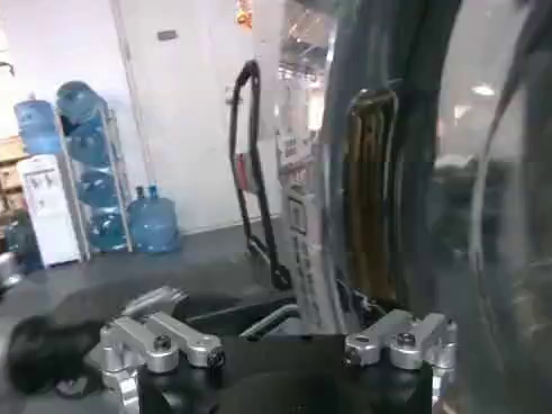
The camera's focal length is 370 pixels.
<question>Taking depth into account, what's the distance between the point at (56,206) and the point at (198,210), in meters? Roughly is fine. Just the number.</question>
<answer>1.04</answer>
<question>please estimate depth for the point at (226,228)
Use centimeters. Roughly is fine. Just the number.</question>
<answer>300</answer>
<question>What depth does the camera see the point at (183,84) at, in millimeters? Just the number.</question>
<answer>2866</answer>
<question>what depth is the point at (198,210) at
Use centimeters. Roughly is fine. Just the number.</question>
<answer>299</answer>
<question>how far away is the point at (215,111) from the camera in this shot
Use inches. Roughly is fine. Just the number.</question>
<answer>115</answer>
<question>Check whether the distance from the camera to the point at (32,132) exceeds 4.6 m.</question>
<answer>No.</answer>
